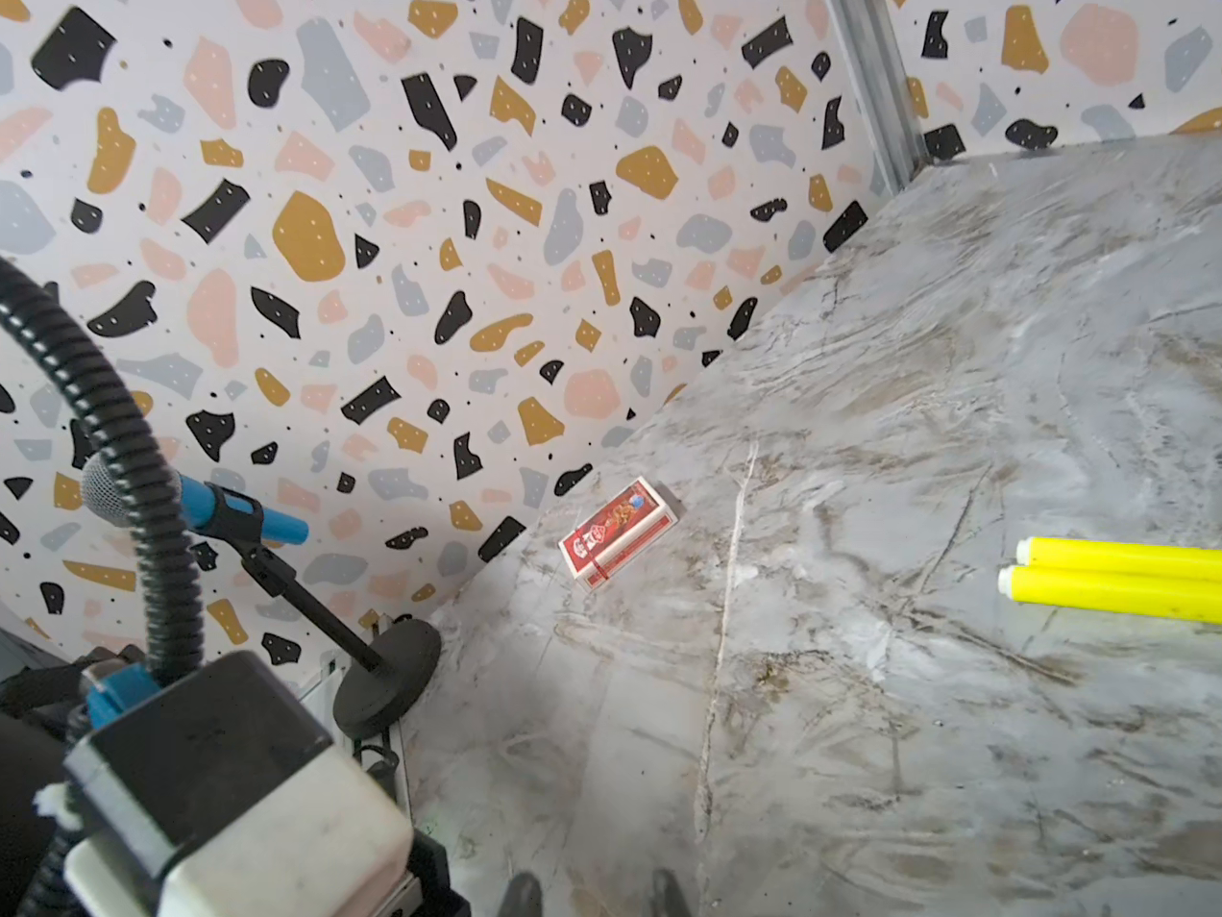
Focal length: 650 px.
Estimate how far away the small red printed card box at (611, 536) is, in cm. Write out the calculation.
Actual size ≈ 8.9 cm
Endpoints: (570, 571), (660, 496)
Size in pixels = √((660 − 570)² + (571 − 496)²) = 117 px
Depth = focal length × actual size / size in pixels = 650 × 8.9 / 117 = 49.4 cm
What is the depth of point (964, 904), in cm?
24.1
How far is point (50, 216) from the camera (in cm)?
50.3
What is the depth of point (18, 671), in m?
0.223
